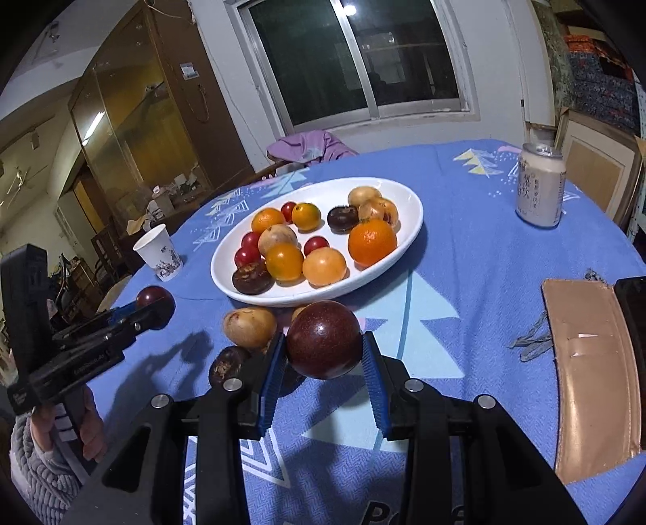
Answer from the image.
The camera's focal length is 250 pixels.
Does the camera see the point at (275, 300) at a greater distance than the point at (240, 239)?
No
What's the distance from my viewpoint to the point at (164, 185) (m)?
1.410
Could you check which is nearer to the camera, the point at (341, 463) or the point at (301, 86)?
point at (341, 463)
quick q: the point at (456, 153) under 0.2 m from the cam?
No
